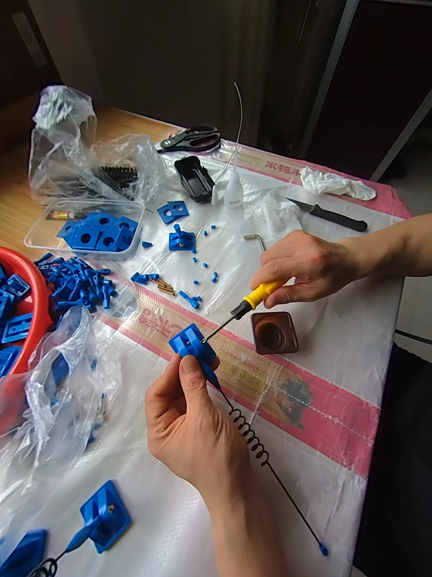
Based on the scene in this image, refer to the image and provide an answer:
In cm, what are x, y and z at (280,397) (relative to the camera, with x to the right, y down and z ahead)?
(7.8, 13.2, 25.5)

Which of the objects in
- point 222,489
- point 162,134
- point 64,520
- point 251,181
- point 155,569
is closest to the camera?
point 222,489

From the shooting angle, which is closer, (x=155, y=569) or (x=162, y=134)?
(x=155, y=569)

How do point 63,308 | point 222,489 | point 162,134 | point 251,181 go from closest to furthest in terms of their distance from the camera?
point 222,489
point 63,308
point 251,181
point 162,134

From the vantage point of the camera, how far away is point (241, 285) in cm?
32.4

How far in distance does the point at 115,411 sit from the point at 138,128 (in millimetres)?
619

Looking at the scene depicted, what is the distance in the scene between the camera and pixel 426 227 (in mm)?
290

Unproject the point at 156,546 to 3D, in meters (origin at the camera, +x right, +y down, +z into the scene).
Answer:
(-0.058, 0.249, 0.203)

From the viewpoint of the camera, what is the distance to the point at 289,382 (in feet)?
0.861

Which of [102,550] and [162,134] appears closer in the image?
[102,550]

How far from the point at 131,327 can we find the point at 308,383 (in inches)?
9.78

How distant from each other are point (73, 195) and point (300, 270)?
398 millimetres

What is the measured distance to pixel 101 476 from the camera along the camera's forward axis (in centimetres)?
23.1

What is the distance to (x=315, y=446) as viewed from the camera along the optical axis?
0.769 ft

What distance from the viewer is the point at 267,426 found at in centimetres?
24.3

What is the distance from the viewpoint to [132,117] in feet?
1.776

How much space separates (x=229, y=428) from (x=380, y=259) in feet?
0.854

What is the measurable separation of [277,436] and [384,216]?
1.344 ft

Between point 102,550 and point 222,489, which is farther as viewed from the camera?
point 102,550

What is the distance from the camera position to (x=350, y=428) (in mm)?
240

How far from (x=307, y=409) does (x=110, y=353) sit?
0.254 metres

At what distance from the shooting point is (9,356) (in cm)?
26.7

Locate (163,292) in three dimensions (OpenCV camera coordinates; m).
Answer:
(-0.082, 0.006, 0.325)
